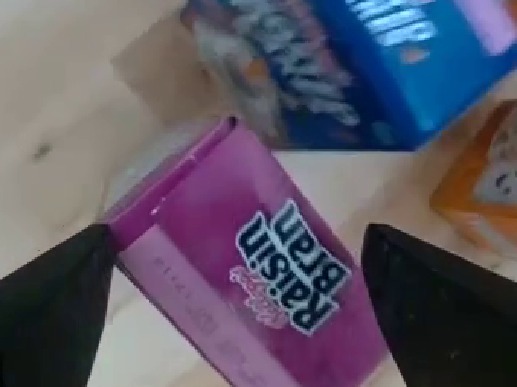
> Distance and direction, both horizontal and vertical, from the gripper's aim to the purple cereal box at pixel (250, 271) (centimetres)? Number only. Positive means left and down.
[-0.2, 0.5]
